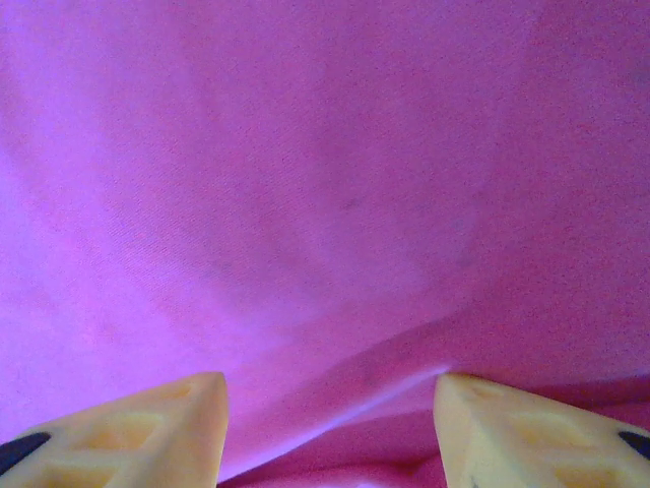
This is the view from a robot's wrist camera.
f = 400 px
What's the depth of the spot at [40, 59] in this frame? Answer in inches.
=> ~3.6in
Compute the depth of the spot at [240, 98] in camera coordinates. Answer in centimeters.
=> ~8.0cm
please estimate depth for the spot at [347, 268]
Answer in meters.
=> ~0.091m
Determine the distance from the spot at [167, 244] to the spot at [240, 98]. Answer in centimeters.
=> ~4.7cm
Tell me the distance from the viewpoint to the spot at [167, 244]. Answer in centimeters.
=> ~10.6cm
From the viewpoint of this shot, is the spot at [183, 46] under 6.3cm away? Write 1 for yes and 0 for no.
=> 0
